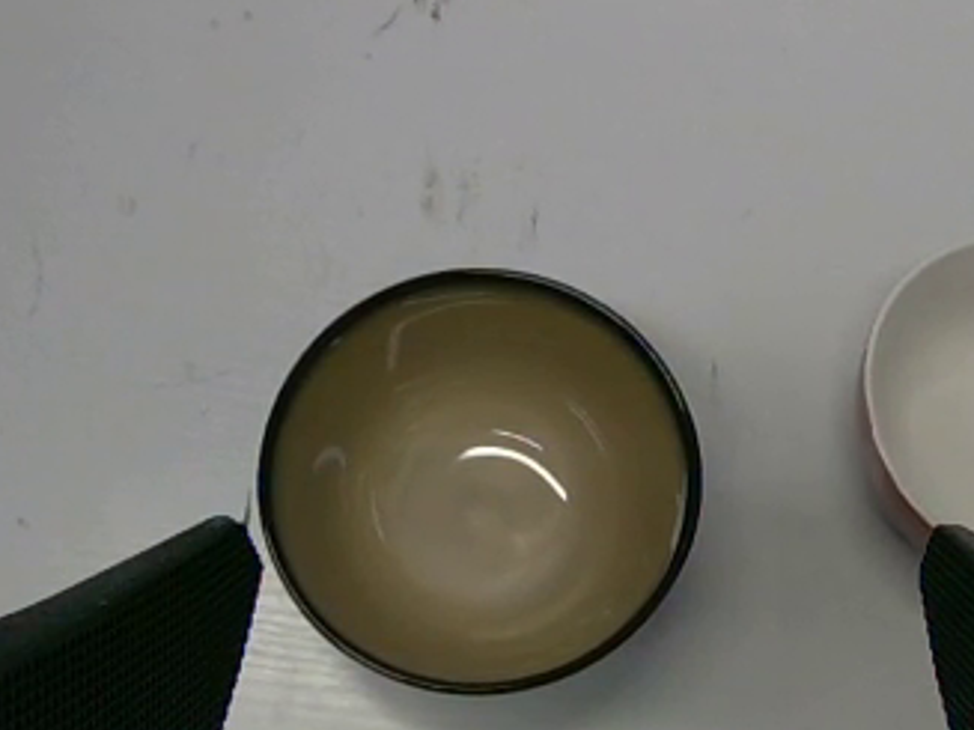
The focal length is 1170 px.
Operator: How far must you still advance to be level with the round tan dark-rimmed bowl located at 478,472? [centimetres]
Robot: 14.2 centimetres.
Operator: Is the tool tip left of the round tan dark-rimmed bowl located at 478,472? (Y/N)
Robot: N.
